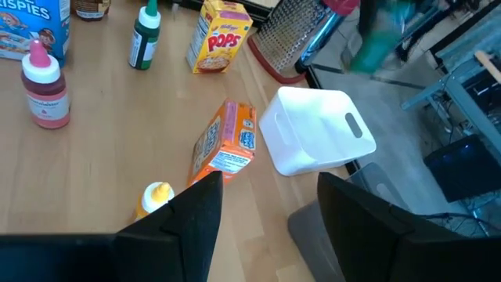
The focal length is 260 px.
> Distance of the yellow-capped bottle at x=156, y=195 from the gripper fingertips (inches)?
5.9
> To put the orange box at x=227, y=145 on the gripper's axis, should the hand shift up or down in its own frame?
down
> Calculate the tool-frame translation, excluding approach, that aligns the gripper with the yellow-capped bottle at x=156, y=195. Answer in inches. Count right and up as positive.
-3.6, -2.7
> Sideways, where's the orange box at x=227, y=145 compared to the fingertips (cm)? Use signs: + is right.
-3.4
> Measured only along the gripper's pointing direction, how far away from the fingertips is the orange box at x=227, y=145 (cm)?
14.8
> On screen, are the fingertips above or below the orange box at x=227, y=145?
below
